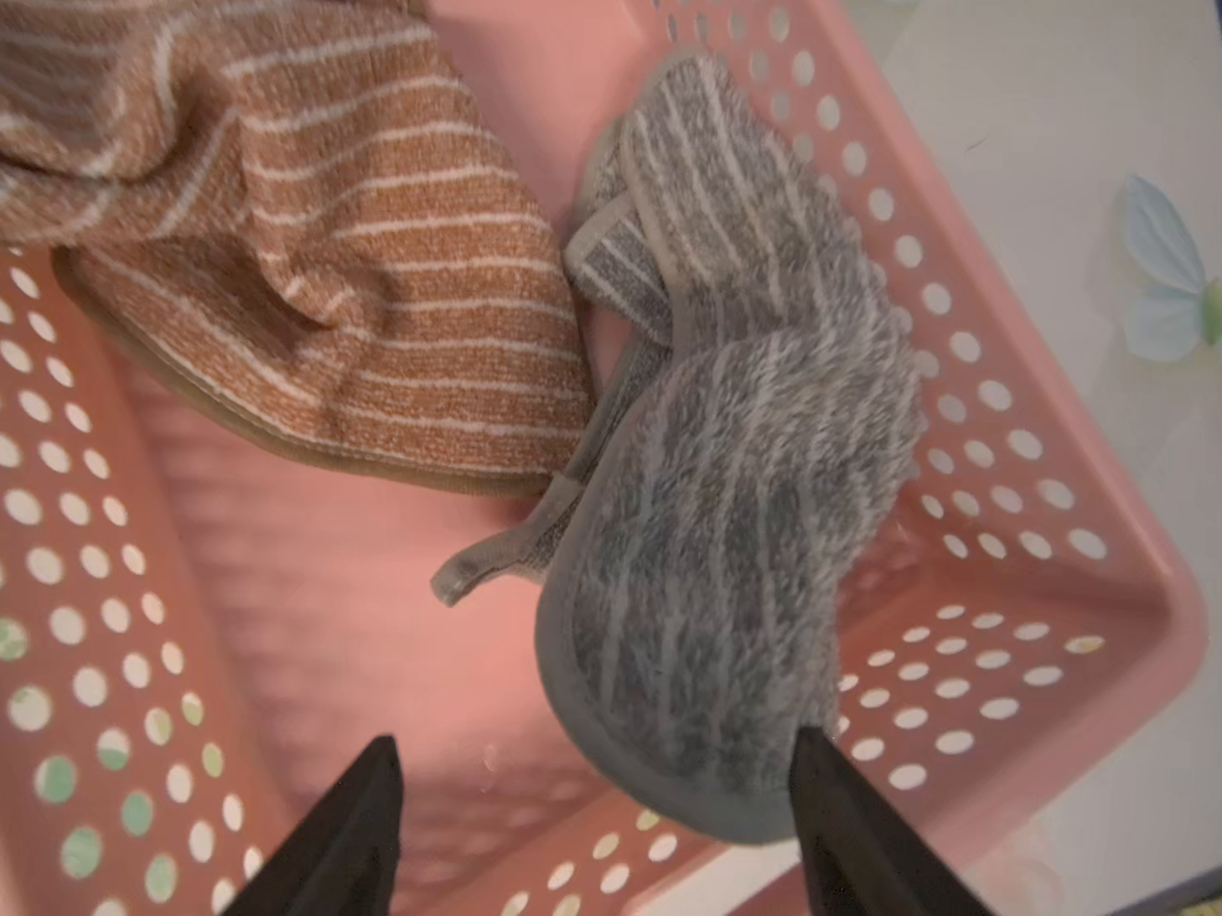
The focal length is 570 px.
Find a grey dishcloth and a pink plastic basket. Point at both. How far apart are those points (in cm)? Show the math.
Grey dishcloth: at (727, 468), depth ≈ 14.7 cm
Pink plastic basket: at (30, 520), depth ≈ 14.1 cm
Difference in the image plane ≈ 17.6 cm
Depth difference = 14.7 - 14.1 = 0.6 cm
Straight-line distance = √(difference in the image plane² + depth difference²) = √(17.6² + 0.6²) = 17.6 cm
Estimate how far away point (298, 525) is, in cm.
19.5
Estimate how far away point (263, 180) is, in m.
0.167
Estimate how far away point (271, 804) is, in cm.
17.7
